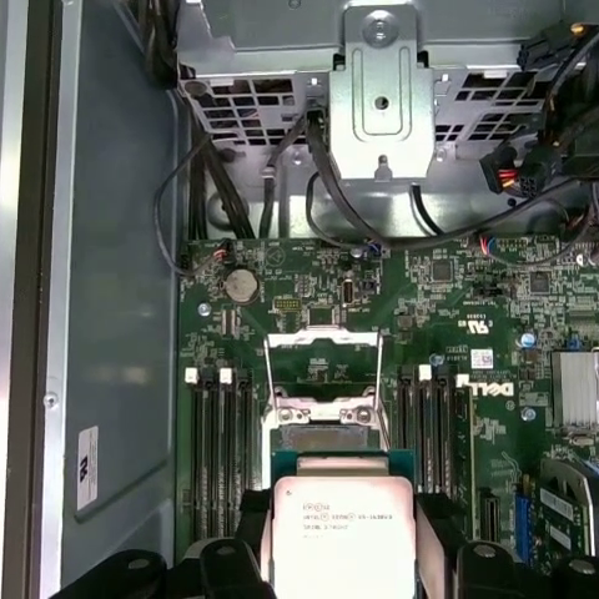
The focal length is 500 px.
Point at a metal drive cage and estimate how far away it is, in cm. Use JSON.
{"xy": [378, 75], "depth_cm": 22.9}
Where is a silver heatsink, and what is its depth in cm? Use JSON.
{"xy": [597, 388], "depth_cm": 28.0}
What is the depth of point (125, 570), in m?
0.099
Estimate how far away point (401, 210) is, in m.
0.317
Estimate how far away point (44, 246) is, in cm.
16.1
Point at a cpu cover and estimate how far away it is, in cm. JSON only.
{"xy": [325, 409], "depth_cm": 29.0}
